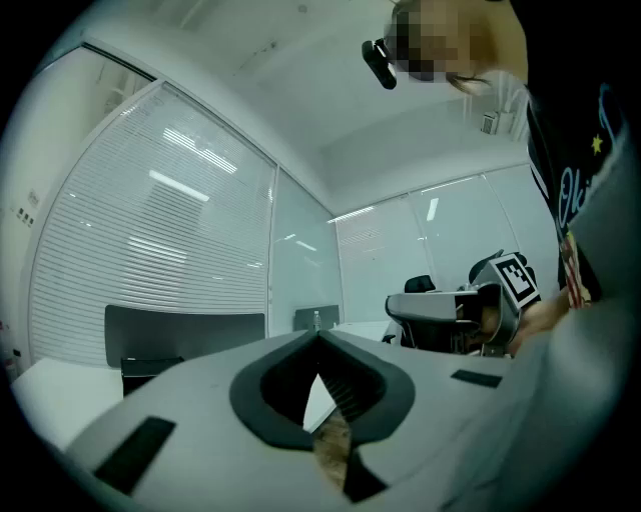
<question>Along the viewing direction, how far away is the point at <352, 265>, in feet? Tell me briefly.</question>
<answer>6.6 ft.</answer>
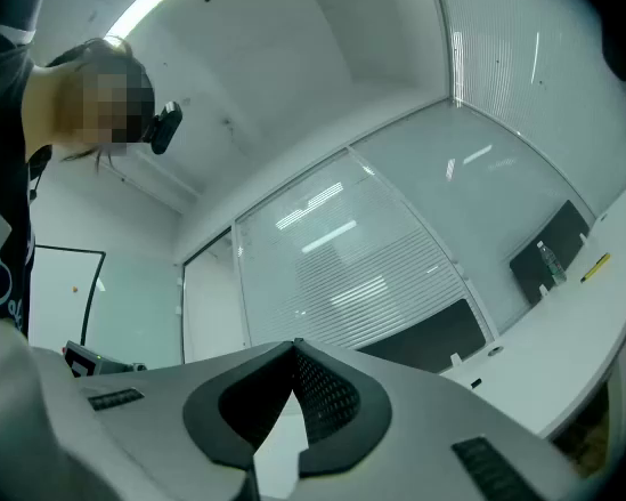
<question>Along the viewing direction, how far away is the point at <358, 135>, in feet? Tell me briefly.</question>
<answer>4.3 ft.</answer>
